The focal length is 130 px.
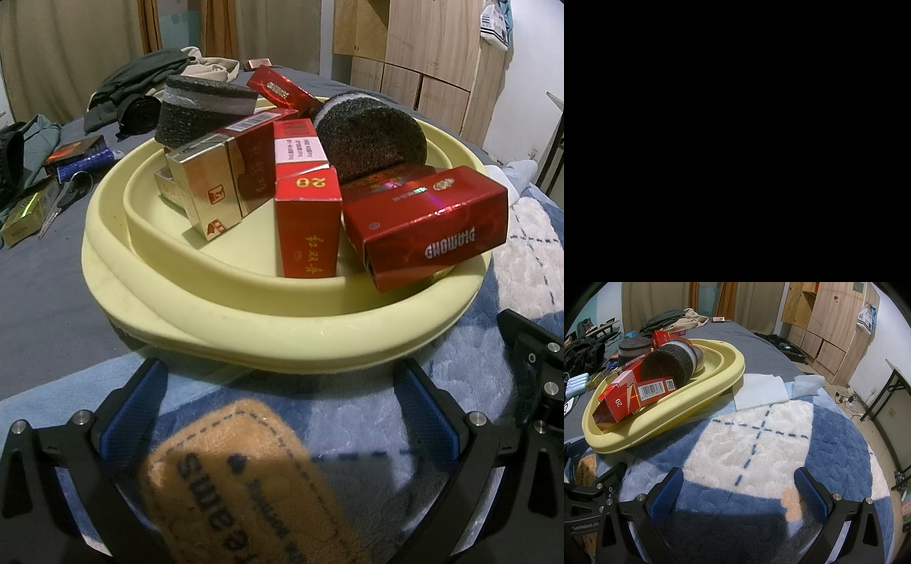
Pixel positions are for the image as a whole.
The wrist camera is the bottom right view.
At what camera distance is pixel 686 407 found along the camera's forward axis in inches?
4.63

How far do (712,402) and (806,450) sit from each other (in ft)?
0.400

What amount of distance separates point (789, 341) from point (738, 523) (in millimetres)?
2320

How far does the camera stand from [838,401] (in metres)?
1.098

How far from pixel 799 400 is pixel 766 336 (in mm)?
1867

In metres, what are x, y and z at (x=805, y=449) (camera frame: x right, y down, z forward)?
(0.068, 0.020, 0.123)

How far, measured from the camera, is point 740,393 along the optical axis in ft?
0.563

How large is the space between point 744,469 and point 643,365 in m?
0.186

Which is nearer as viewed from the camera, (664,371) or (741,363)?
(664,371)

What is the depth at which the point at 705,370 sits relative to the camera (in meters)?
0.206

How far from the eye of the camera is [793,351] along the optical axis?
4.559 ft

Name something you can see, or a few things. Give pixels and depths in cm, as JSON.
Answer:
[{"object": "pale yellow basin", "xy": [715, 382], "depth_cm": 13.5}]

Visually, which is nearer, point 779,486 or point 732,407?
point 779,486

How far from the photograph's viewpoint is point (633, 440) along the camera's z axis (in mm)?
92

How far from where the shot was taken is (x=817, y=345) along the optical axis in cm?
127.9

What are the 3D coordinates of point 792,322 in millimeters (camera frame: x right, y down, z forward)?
(807, -1626, 1420)

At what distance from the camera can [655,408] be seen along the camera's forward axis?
0.102 metres

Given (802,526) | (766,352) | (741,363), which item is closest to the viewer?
(802,526)
